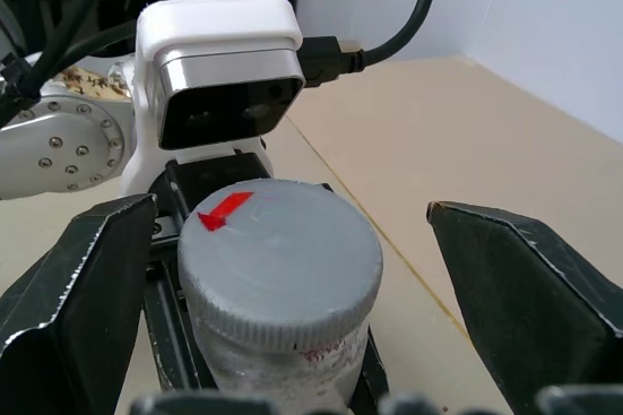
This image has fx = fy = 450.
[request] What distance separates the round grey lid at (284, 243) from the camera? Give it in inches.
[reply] 3.8 in
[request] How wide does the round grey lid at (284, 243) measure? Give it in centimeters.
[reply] 4.3 cm
